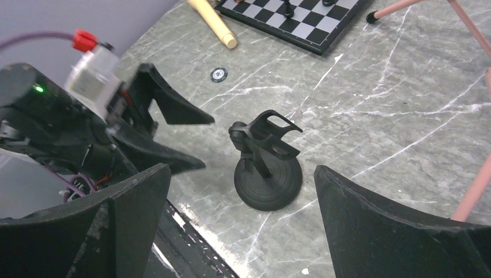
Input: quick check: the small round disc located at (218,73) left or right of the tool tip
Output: To reach the small round disc located at (218,73), the hand has to go left.
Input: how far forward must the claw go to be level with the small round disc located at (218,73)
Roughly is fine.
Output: Along where the gripper points, the separation between its tips and the small round disc located at (218,73) is 39 centimetres.
